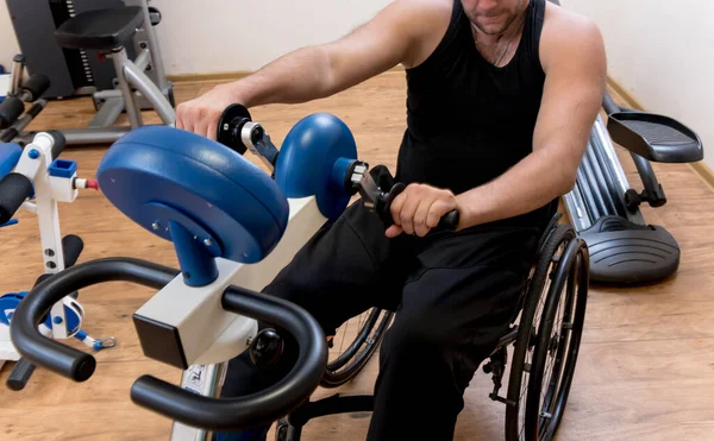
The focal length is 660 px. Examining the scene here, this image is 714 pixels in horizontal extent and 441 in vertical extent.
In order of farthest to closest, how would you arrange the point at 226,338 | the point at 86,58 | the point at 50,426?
the point at 86,58, the point at 50,426, the point at 226,338

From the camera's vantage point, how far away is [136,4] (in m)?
2.88

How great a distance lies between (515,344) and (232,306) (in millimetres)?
598

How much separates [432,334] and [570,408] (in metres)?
0.70

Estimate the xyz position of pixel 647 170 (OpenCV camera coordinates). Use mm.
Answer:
(943, -162, 2127)

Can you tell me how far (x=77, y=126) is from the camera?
10.1 ft

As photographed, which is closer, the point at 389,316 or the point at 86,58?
the point at 389,316

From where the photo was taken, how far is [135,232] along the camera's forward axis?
229cm

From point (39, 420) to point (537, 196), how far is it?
1.29m

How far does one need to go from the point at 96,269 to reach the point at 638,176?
2.31 m

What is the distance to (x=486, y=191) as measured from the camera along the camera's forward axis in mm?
1047

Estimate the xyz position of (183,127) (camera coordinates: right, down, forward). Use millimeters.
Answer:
(-238, -128, 903)

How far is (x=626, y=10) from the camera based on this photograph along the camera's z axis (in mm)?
3039

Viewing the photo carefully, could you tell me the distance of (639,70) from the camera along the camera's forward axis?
2992 millimetres

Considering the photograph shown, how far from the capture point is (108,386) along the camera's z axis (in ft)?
5.49

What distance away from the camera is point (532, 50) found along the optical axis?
122 centimetres

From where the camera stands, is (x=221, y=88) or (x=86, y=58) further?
(x=86, y=58)

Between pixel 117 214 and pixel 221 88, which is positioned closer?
pixel 221 88

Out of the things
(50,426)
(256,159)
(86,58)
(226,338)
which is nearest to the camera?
(226,338)

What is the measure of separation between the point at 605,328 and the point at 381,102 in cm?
172

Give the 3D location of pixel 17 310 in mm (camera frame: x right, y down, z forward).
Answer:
(-318, 85, 614)

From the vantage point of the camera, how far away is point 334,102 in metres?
3.22

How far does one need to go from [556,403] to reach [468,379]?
508 mm
